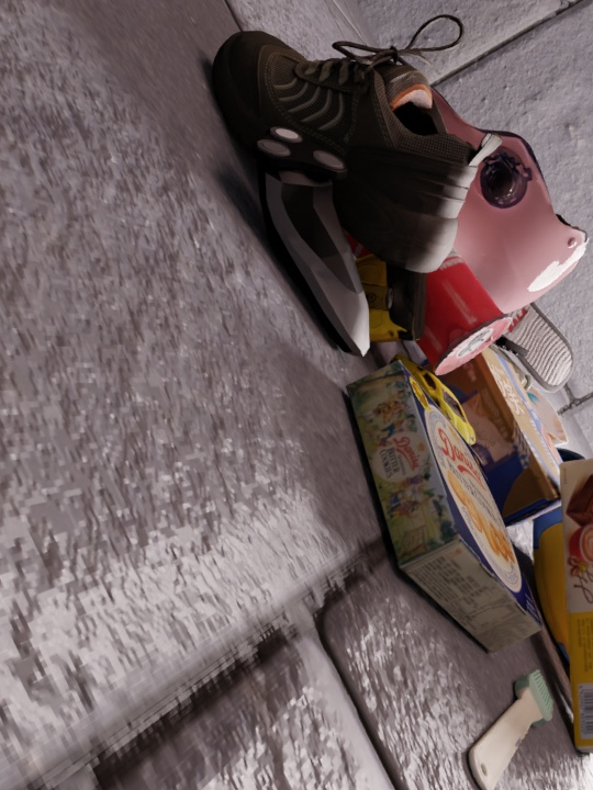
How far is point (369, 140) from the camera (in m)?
0.637
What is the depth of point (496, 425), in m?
0.894
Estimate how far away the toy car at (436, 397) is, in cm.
76.0
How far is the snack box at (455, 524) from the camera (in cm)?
64.3
